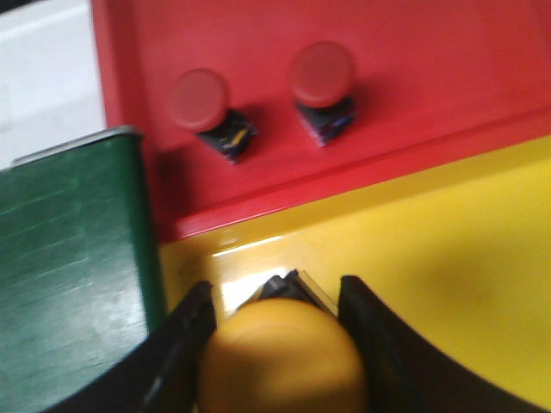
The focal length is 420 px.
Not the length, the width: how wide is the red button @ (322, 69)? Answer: The red button @ (322, 69): about 1.4 in.
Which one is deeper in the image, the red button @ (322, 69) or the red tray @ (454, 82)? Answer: The red tray sits farther back.
